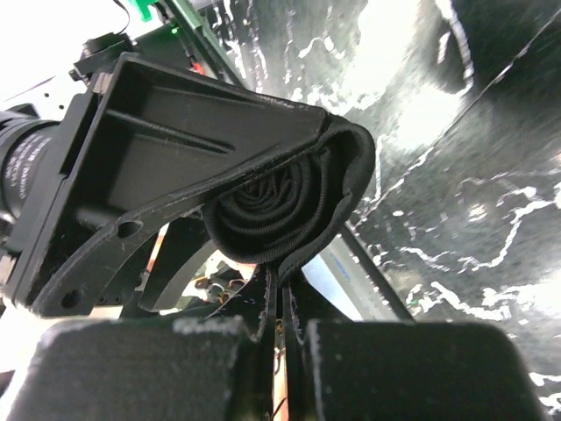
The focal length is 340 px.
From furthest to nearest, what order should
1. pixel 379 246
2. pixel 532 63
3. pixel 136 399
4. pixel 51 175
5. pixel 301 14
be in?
pixel 379 246
pixel 301 14
pixel 51 175
pixel 532 63
pixel 136 399

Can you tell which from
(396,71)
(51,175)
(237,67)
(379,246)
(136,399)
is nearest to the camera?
(136,399)

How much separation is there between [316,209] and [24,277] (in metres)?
0.099

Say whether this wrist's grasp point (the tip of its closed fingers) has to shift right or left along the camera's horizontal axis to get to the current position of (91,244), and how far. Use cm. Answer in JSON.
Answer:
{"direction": "left", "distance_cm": 6.3}

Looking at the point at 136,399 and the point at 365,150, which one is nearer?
the point at 136,399

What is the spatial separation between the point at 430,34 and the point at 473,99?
0.029 meters

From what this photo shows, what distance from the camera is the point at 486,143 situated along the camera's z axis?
12.9cm

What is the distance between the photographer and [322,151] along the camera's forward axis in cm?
12.1

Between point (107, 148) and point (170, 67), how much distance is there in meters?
0.037

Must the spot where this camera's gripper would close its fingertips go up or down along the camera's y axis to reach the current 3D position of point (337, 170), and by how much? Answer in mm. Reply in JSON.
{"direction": "up", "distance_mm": 35}

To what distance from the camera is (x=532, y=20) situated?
94mm

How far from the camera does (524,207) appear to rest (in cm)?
12.9

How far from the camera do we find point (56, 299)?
0.376 feet

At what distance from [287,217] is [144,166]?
0.055 m

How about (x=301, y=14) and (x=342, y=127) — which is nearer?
(x=342, y=127)

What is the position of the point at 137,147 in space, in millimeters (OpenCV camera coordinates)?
(-55, -25, 127)

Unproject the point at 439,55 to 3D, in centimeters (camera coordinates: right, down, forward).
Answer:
(5.8, -5.9, 12.7)

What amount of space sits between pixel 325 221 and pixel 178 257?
9.8 centimetres

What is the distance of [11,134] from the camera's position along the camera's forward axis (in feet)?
0.514

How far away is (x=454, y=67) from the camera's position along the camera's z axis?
12.4 centimetres

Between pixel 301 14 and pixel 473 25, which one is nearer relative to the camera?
pixel 473 25

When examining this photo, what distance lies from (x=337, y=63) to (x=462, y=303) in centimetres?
16.1

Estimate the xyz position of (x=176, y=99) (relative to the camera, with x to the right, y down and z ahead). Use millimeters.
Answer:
(-40, -43, 128)

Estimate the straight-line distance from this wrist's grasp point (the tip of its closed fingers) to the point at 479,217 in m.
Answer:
0.092

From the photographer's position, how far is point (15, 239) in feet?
0.378

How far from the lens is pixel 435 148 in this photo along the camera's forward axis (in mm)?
156

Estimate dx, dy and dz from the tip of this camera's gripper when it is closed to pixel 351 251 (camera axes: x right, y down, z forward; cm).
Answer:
(7.0, 1.8, 19.9)
